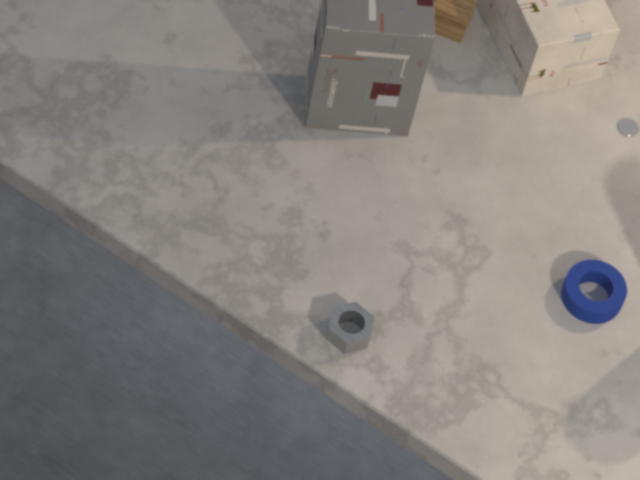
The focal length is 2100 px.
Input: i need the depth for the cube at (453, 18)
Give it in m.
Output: The depth is 2.07 m.
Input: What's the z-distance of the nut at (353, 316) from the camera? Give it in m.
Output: Roughly 1.90 m.
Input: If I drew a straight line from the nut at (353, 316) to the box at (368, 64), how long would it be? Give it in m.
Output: Somewhere around 0.23 m.
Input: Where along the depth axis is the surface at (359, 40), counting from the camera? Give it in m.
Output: 1.90 m or so.
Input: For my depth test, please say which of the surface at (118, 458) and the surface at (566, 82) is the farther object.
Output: The surface at (118, 458), by depth.
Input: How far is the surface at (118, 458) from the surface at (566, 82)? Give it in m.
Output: I get 0.85 m.
